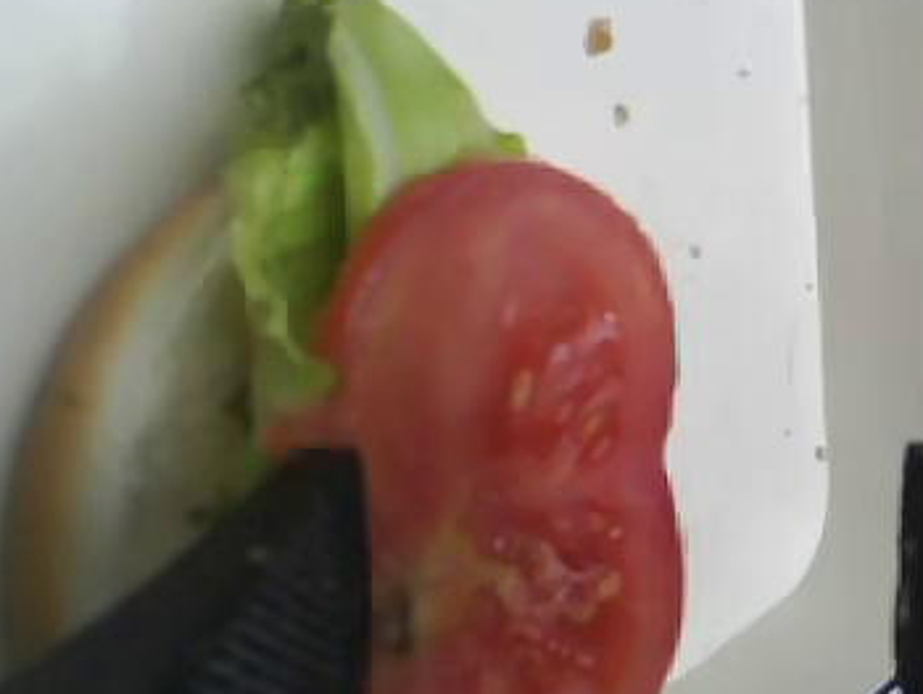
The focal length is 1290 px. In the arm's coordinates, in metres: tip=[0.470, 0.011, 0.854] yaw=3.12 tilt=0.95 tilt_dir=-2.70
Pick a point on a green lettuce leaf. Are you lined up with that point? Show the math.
Green lettuce leaf: pixel (357, 109)
Spot straight below the gripper: (406, 496)
Offset right in the picture ~ -0.005 m
Offset up in the picture ~ 0.043 m
Picture right, in the arm's axes = (cos(yaw), sin(yaw)) = (cos(3.12), sin(3.12)) = (-1.000, 0.022)
Picture up, in the arm's axes = (-sin(yaw), cos(yaw)) = (-0.022, -1.000)
Move = offset right * picture right + offset up * picture up = -0.005 * (-1.000, 0.022) + 0.043 * (-0.022, -1.000) = (0.004, -0.043) m
New position = tip + move = (0.470, 0.011) + (0.004, -0.043) = (0.474, -0.032) m
Distance to move = sqrt(0.004**2 + (-0.043)**2) = 0.043 m
Lined up (within 0.02 m)? 0.043 >= 0.02, so no
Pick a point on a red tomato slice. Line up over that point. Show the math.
Red tomato slice: pixel (499, 341)
Spot straight below the gripper: (406, 496)
Offset right in the picture ~ 0.012 m
Offset up in the picture ~ 0.016 m
Picture right, in the arm's axes = (cos(yaw), sin(yaw)) = (cos(3.12), sin(3.12)) = (-1.000, 0.022)
Picture up, in the arm's axes = (-sin(yaw), cos(yaw)) = (-0.022, -1.000)
Move = offset right * picture right + offset up * picture up = 0.012 * (-1.000, 0.022) + 0.016 * (-0.022, -1.000) = (-0.012, -0.016) m
New position = tip + move = (0.470, 0.011) + (-0.012, -0.016) = (0.458, -0.005) m
Distance to move = sqrt((-0.012)**2 + (-0.016)**2) = 0.02000 m
Lined up to begin with (within 0.02 m)? 0.02000 >= 0.02, so no
